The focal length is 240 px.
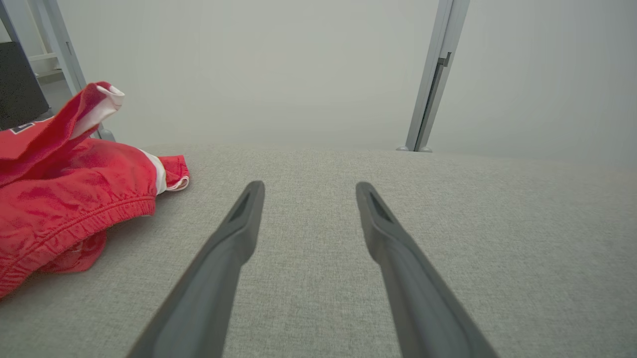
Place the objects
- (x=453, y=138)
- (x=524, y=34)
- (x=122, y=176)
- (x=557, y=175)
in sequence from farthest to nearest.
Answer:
1. (x=453, y=138)
2. (x=524, y=34)
3. (x=557, y=175)
4. (x=122, y=176)

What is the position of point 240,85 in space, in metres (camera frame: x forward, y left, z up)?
(0.670, 0.214, 0.239)

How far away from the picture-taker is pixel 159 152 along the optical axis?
1.375 ft

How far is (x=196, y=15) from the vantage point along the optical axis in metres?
0.59

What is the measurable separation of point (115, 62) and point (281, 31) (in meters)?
0.49

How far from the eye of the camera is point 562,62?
576 mm

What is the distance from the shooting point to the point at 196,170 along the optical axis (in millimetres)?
346

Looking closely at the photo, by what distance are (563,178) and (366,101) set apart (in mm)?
444

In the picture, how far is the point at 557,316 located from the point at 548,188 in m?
0.22

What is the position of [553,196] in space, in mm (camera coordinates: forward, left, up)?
(311, -316, -33)

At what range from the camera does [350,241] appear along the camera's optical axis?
0.23 m

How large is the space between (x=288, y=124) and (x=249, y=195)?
2.108ft

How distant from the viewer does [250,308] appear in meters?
0.18

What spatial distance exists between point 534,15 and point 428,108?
0.31 metres

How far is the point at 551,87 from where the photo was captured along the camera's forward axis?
0.61 m

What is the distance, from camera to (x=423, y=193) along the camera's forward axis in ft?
1.00

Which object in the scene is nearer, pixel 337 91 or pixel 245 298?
pixel 245 298

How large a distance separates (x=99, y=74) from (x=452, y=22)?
0.97 m

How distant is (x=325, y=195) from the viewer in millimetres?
297

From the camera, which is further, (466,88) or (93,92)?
(466,88)

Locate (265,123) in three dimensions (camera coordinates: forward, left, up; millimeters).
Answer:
(722, 157, 144)

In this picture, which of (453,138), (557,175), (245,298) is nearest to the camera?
(245,298)

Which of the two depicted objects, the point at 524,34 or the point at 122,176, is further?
the point at 524,34
